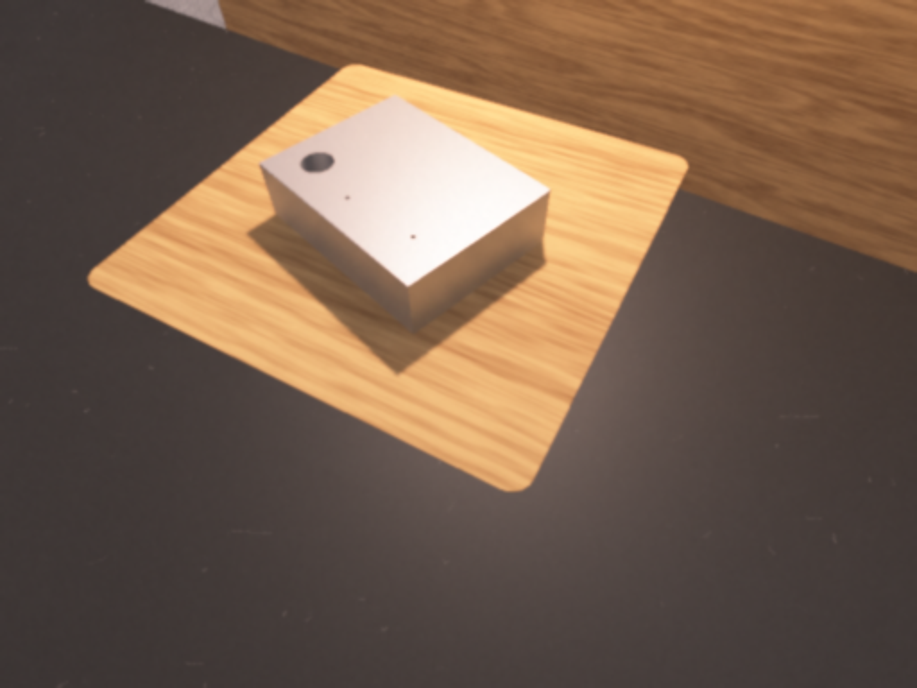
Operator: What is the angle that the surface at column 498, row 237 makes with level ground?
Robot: 89 deg.
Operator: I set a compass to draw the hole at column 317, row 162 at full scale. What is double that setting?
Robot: 0.032 m.
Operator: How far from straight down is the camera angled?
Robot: 37 deg.
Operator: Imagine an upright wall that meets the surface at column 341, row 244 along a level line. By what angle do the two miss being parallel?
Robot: 1 deg.
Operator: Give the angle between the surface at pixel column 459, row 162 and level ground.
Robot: 0 deg.
